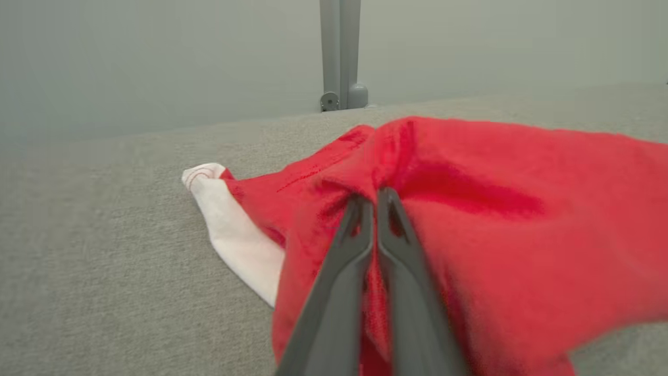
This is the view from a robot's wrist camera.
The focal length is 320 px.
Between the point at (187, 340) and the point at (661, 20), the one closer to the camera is the point at (187, 340).
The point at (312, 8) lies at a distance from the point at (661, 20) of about 81.9 centimeters.
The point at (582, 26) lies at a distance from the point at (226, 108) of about 72.8 centimeters.
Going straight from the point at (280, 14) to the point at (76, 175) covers 36.2 centimeters.
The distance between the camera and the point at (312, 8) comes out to 47.6 centimeters.
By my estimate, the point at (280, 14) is 47.1 centimeters from the camera.
